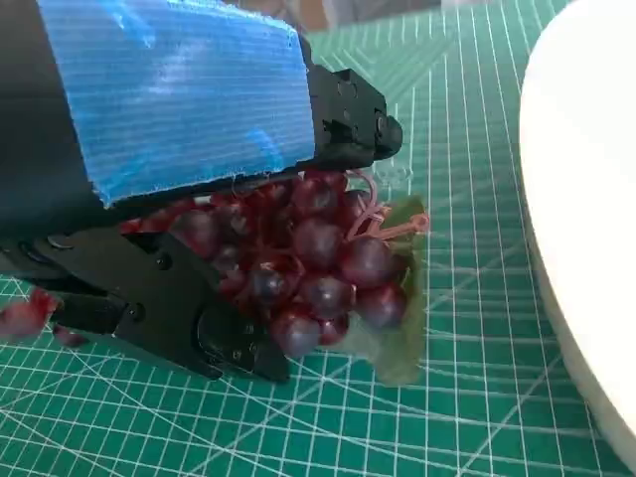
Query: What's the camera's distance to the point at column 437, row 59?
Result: 272 mm
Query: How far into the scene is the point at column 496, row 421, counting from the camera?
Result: 123 mm
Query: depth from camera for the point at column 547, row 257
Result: 97 mm
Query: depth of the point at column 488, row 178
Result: 190 mm
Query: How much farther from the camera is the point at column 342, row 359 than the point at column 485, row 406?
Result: 23 mm
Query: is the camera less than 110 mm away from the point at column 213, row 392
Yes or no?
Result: no
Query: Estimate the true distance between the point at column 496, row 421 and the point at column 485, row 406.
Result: 5 mm
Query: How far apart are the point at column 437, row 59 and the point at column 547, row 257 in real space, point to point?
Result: 221 mm
